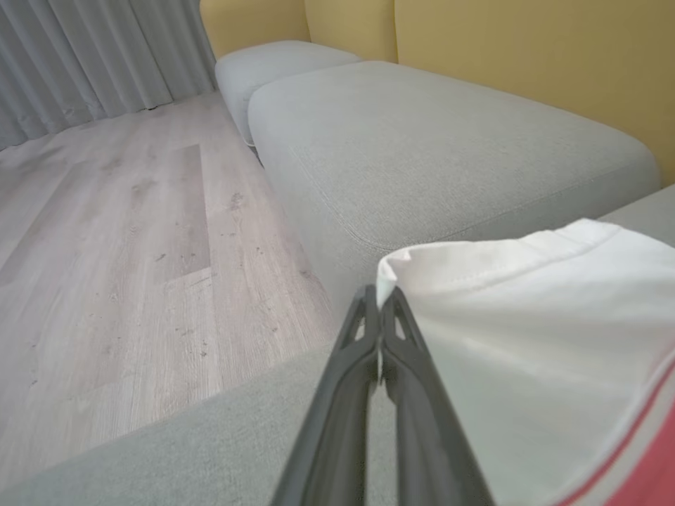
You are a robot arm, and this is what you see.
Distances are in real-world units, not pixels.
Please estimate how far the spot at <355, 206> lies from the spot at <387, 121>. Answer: roughly 26.4 cm
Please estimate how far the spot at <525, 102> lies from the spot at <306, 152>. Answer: roughly 46.2 cm
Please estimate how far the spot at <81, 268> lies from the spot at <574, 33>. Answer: roughly 145.3 cm
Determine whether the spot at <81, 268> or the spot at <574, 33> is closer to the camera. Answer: the spot at <574, 33>
